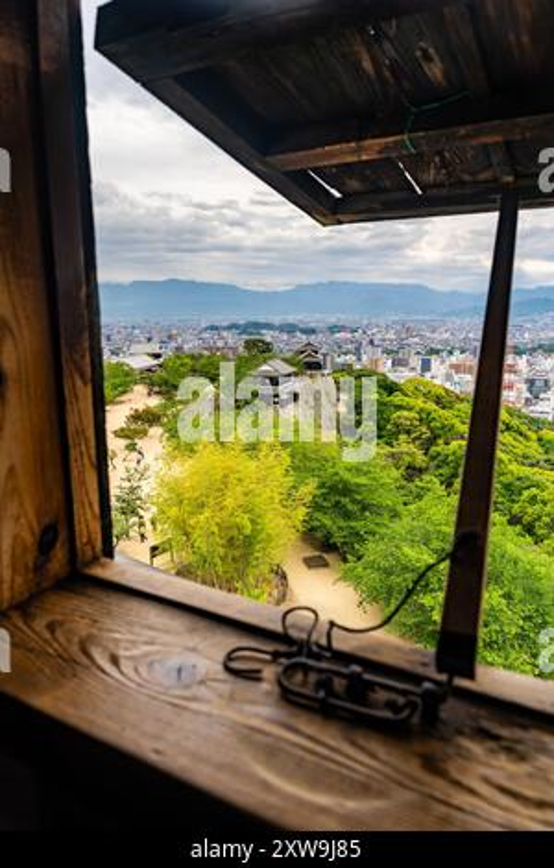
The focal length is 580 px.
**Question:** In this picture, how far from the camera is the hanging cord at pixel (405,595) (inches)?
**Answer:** 23.4 inches

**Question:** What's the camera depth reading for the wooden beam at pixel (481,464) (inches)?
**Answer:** 23.6 inches

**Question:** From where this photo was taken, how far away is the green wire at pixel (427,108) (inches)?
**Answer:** 26.1 inches

